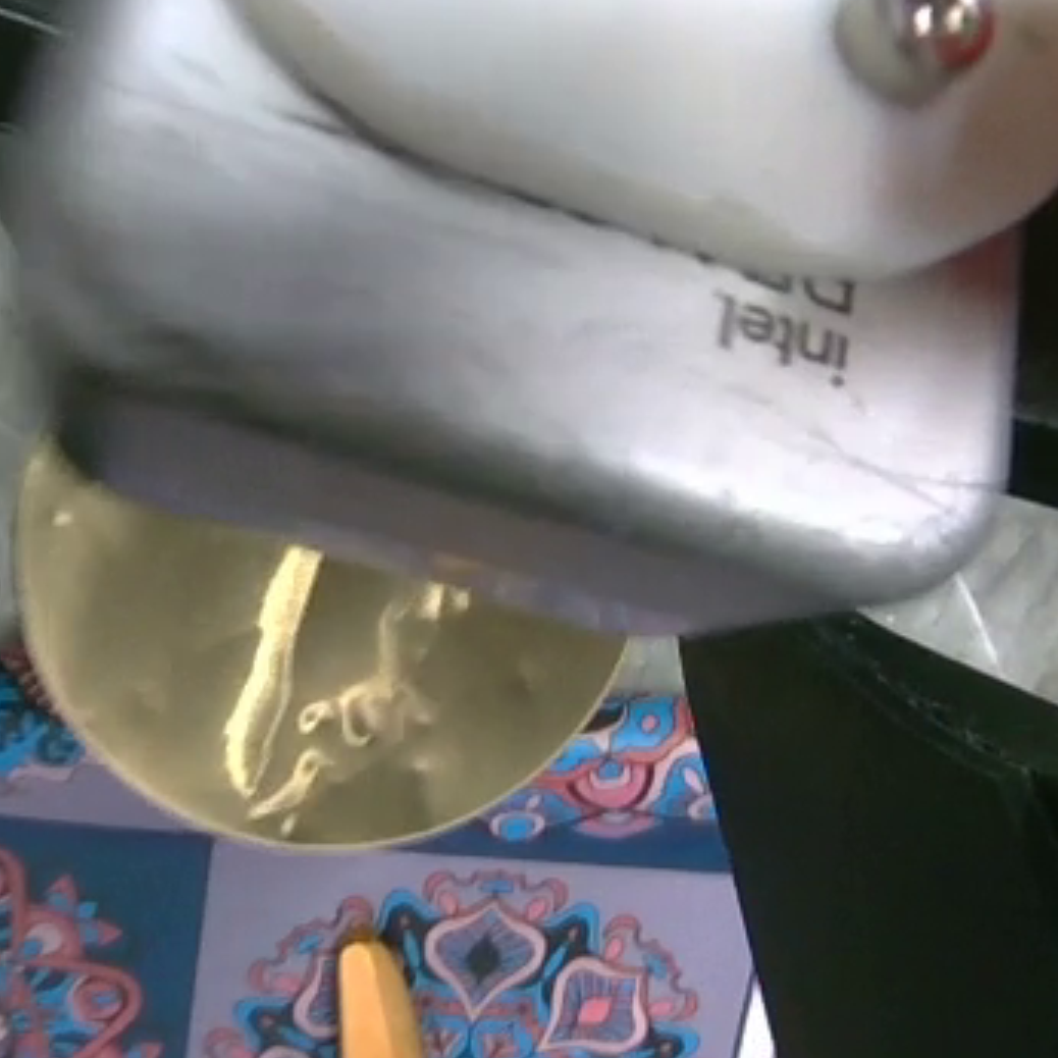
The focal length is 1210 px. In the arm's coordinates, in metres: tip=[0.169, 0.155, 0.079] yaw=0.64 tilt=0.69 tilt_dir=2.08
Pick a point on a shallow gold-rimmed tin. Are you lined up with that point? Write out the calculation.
Shallow gold-rimmed tin: pixel (298, 698)
Spot straight below the gripper: (300, 437)
Error right in the image ≈ -0.003 m
Error up in the image ≈ -0.023 m
Image right, in the arm's axes = (cos(yaw), sin(yaw)) = (cos(0.64), sin(0.64)) = (0.802, 0.597)
Image up, in the arm's axes = (-sin(yaw), cos(yaw)) = (-0.597, 0.802)
Move = error right × image right + error up × image up = -0.003 × (0.802, 0.597) + (-0.023) × (-0.597, 0.802) = (0.011, -0.020) m
Goal = tip + move = (0.169, 0.155) + (0.011, -0.020) = (0.180, 0.135) m
Distance to move = √(0.011² + (-0.020)²) = 0.023 m
Lined up (within 0.02 m)? 0.023 ≥ 0.02, so no
